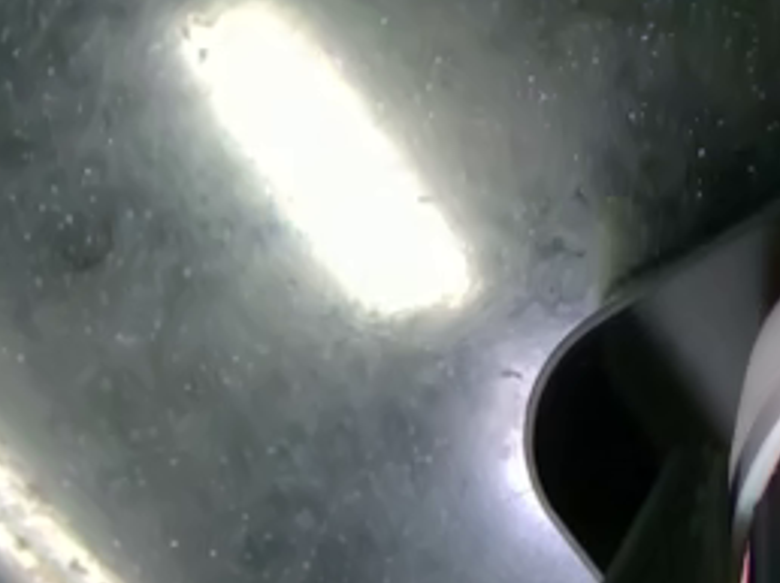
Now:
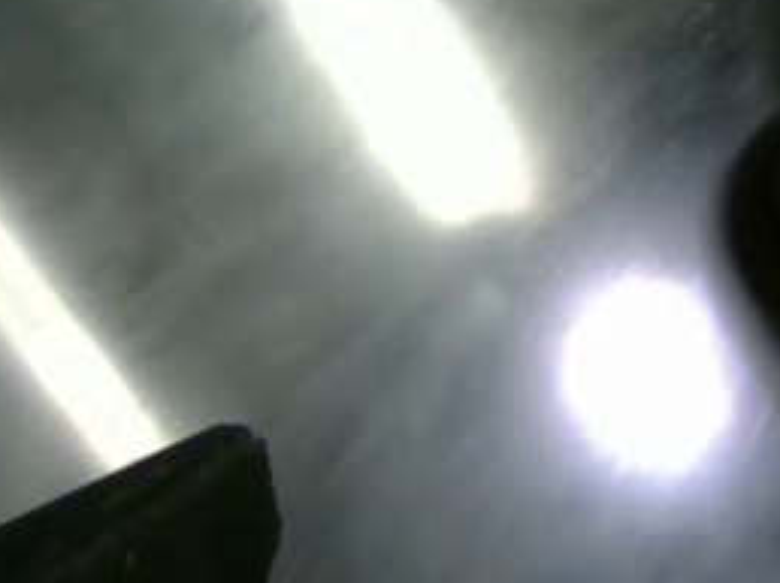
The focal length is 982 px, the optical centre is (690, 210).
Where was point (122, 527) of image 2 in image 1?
on the gripper
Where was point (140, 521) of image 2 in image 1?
on the gripper
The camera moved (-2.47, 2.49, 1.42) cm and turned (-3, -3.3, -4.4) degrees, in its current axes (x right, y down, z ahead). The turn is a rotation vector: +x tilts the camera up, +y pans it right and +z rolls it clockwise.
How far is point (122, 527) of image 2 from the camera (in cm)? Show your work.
In image 1: it moves with the camera, so can't triangulate
Depth ~ 8.0 cm
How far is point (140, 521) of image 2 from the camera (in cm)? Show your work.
In image 1: it moves with the camera, so can't triangulate
Depth ~ 8.2 cm
